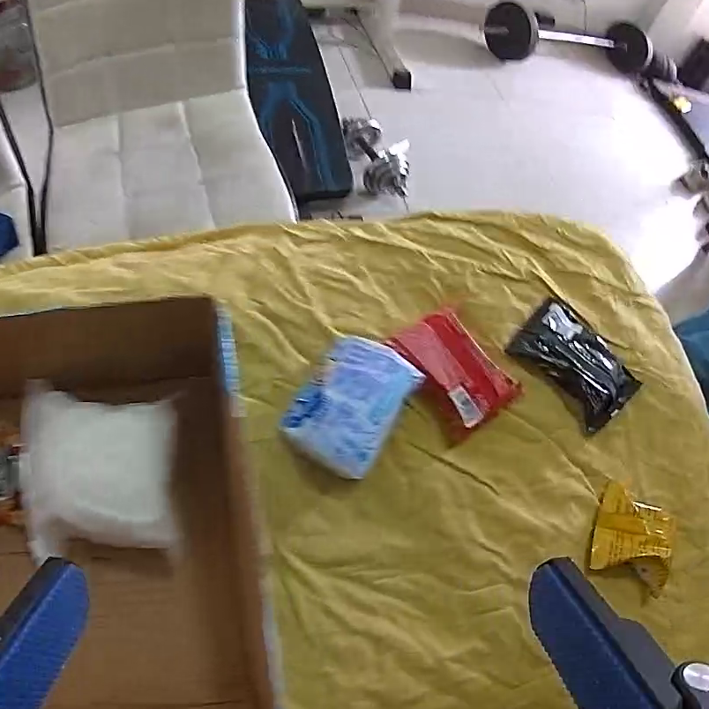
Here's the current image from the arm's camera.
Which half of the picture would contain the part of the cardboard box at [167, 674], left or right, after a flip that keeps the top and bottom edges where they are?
right

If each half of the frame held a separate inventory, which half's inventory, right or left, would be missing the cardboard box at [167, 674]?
right

